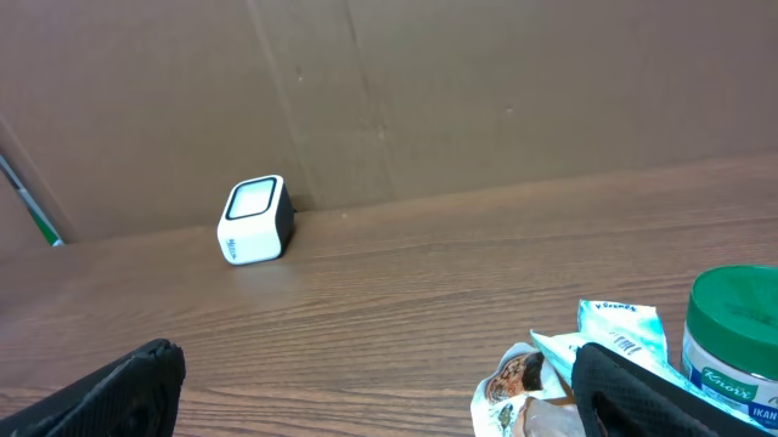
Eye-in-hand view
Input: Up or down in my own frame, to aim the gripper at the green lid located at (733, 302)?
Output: Down.
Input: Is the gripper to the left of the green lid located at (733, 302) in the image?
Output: Yes.
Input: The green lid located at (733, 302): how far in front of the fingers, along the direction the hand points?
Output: About 10.0 cm.
